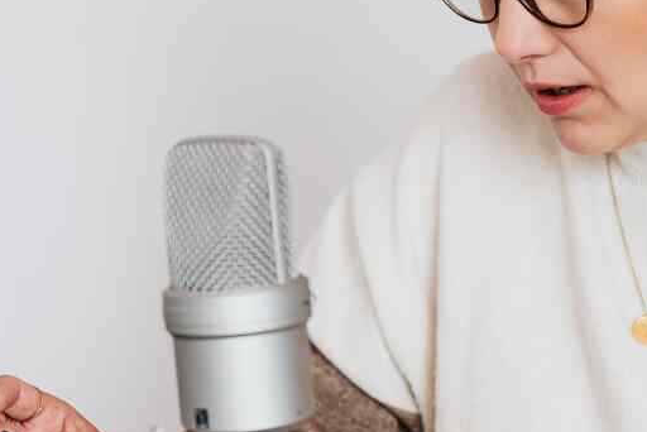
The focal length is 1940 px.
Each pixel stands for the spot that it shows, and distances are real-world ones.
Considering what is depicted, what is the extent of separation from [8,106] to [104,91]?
0.15 metres

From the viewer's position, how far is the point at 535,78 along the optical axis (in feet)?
5.28

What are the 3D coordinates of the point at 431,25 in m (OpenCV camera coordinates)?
(0.18, -0.31, 3.17)

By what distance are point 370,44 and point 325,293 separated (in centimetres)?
127

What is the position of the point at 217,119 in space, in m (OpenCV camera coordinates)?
(-0.15, -0.14, 2.82)

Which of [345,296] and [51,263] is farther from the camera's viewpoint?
[51,263]

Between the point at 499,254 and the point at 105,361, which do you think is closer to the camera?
the point at 499,254

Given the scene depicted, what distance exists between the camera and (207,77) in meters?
2.80

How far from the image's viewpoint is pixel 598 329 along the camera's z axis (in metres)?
1.68

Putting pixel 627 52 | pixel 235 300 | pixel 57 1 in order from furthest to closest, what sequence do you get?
pixel 57 1, pixel 627 52, pixel 235 300

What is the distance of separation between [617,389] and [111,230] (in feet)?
4.18

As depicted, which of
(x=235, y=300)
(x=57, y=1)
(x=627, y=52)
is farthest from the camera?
(x=57, y=1)

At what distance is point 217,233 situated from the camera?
1.09m

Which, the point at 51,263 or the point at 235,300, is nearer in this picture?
the point at 235,300

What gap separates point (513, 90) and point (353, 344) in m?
0.29

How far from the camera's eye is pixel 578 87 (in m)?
1.61

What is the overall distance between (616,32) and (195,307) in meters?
0.62

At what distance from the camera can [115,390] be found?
2.83 metres

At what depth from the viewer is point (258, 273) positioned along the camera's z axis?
1092 millimetres

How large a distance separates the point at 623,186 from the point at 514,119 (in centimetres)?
14

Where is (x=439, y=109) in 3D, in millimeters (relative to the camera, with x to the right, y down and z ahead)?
(111, -102, 1854)

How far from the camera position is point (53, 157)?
271cm

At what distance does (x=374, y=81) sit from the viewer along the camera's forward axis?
9.99 feet
